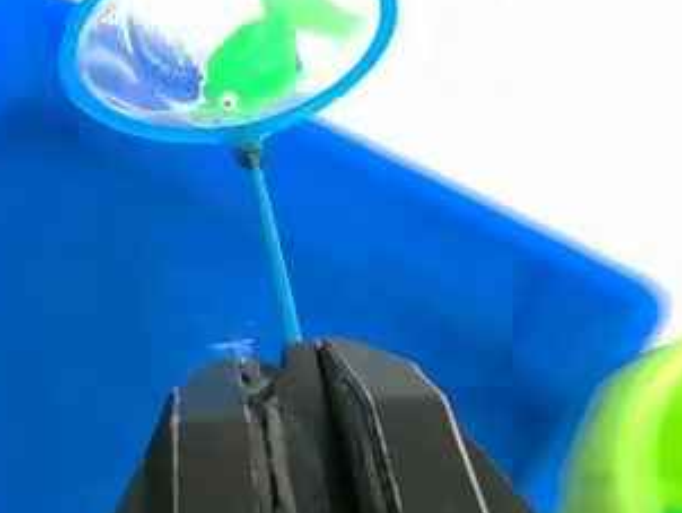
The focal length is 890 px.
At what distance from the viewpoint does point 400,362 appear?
0.08 metres

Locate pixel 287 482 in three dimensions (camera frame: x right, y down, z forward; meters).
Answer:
(-0.004, 0.018, 0.069)

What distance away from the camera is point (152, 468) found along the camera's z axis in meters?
0.07

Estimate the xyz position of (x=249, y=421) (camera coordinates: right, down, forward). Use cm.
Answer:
(-0.7, 1.3, 7.2)

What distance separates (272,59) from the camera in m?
0.20

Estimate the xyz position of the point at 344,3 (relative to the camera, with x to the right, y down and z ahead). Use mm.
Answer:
(0, -56, 206)

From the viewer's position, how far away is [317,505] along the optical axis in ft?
0.22

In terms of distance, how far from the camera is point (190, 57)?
0.669 feet

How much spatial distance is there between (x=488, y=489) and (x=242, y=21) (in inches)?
6.36

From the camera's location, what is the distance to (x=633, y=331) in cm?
28.4

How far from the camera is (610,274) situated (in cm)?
29.2

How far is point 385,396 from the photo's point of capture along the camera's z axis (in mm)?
74

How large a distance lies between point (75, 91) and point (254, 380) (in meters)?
0.13

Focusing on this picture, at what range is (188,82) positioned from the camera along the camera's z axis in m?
0.20
